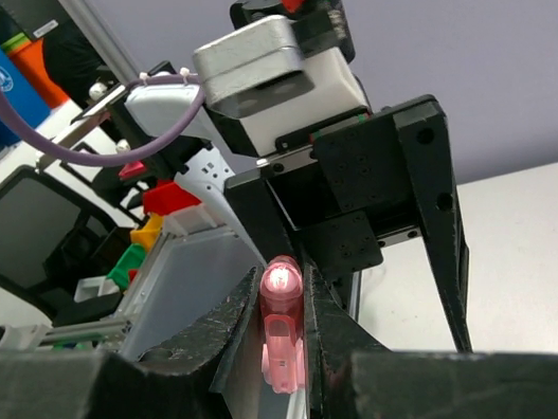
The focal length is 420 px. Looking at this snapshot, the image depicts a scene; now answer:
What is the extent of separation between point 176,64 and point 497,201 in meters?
0.604

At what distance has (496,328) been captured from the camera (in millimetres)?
527

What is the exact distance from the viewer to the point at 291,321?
0.394 ft

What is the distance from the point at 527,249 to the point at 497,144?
224mm

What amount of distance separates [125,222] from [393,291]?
135.4cm

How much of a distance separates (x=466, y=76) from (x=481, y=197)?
0.204m

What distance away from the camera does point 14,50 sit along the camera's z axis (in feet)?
8.224

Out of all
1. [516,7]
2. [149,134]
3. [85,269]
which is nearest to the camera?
[149,134]

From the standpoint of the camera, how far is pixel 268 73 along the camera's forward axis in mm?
162

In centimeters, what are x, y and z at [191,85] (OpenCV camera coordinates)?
(-8.7, -12.4, 42.4)

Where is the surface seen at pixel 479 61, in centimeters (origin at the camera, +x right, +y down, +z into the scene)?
(31.5, -23.3, 64.6)

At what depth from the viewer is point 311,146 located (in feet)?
0.683

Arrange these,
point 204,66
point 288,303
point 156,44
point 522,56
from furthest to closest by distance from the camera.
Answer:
point 156,44 → point 522,56 → point 204,66 → point 288,303

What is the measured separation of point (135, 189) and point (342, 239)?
182.0 cm

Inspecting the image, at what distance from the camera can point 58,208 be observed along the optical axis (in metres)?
1.476

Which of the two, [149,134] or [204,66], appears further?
[149,134]

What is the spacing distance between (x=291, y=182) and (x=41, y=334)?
3.265 ft

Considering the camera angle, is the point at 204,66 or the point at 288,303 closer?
the point at 288,303

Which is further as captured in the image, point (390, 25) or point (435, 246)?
point (390, 25)

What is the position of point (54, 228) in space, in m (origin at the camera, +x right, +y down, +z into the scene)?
(-0.760, 0.064, 1.441)

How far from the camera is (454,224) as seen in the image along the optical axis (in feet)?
0.615

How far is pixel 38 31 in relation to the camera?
0.819 m

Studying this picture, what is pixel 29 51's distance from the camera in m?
2.507
